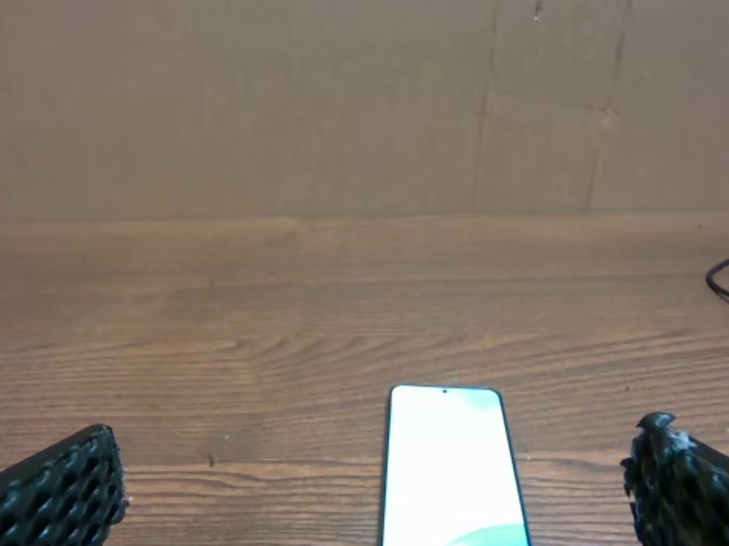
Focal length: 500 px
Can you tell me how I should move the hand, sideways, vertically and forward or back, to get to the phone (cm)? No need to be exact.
right: 5 / down: 15 / forward: 12

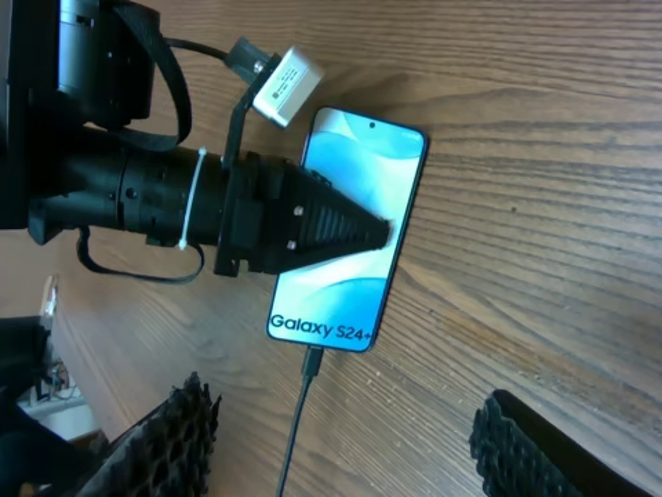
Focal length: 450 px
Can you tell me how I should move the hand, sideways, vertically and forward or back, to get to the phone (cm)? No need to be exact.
right: 0 / up: 1 / forward: 21

